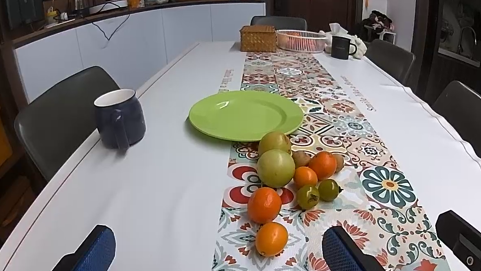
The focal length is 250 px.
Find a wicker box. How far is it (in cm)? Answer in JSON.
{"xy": [254, 37], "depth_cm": 100.6}
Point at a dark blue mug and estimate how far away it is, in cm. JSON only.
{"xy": [118, 109], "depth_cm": 39.2}
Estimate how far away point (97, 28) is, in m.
1.120
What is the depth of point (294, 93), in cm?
61.1
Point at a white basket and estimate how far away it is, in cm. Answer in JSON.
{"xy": [288, 39], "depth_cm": 104.2}
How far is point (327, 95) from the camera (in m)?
0.600
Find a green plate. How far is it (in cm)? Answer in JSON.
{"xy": [238, 115], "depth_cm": 50.6}
